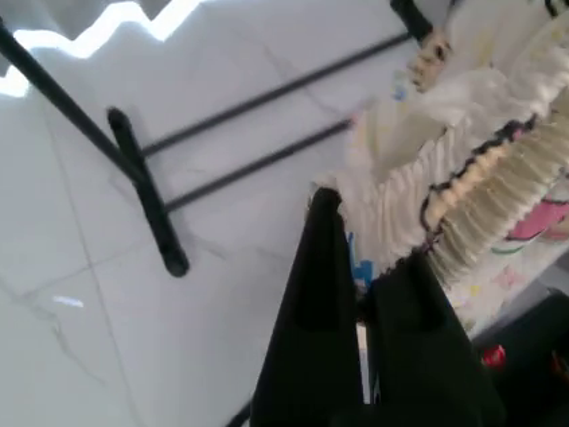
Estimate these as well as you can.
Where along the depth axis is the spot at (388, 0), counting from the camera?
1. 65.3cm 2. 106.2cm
2.
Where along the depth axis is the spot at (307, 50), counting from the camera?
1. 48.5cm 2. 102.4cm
2.
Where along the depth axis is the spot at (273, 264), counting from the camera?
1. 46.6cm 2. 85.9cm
2.
